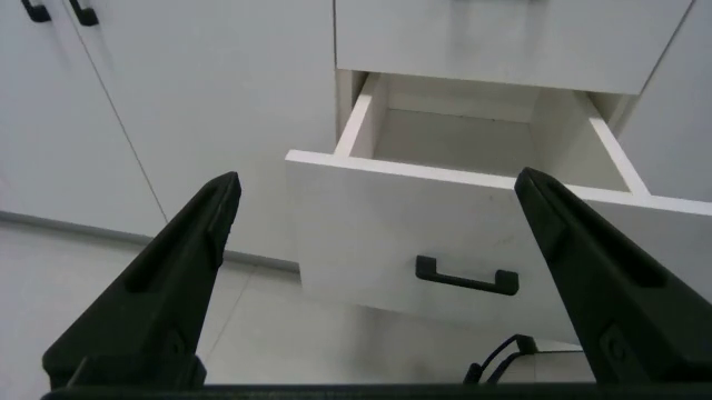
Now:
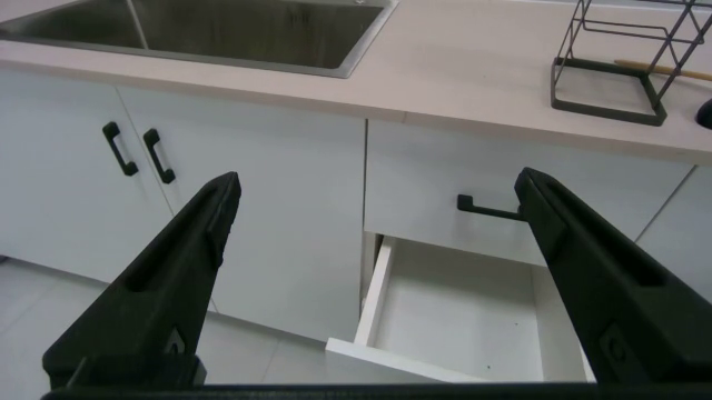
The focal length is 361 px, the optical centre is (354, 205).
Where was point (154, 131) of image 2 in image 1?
out of view
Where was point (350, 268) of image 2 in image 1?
[324, 135]
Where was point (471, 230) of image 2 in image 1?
[468, 42]
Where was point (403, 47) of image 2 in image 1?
out of view
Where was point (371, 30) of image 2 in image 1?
out of view
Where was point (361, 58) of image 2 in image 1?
out of view
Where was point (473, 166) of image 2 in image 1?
out of view
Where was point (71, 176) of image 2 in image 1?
out of view
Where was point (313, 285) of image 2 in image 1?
[281, 172]
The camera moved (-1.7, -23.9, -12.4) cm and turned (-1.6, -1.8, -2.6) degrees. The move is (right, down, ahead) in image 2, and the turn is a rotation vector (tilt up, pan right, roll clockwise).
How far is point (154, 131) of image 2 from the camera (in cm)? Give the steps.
Same point in image 1: out of view, so can't triangulate
Estimated depth ≈ 56.2 cm
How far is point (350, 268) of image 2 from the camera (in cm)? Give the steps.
Same point in image 1: (324, 135)
Lens distortion: small
Without the rotation = (324, 135) rotated by (1.6, 1.8, 2.6) degrees = (339, 124)
Shift in y = 124 − 268 = -144 px
Pixels from centre = 124 − 205 = -81 px
Depth = (focal length × move down − pixels from centre × move ahead) / shift = (361 × (-23.9) − (-81) × (-12.4)) / (-144) = (-8627.9 − 1004.4) / (-144) = -9632.3 / (-144) = 66.9 cm
